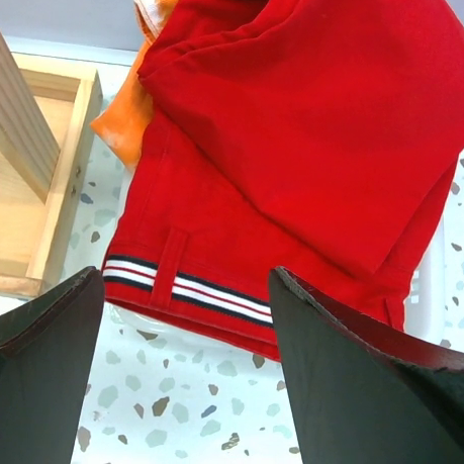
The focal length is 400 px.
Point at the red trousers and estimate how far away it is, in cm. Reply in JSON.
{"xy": [319, 102], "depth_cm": 28.4}
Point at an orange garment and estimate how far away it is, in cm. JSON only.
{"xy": [122, 124], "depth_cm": 28.3}
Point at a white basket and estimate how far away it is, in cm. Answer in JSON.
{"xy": [426, 301], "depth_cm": 31.7}
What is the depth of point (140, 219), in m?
0.262
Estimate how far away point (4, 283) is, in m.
0.339
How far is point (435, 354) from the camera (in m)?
0.069
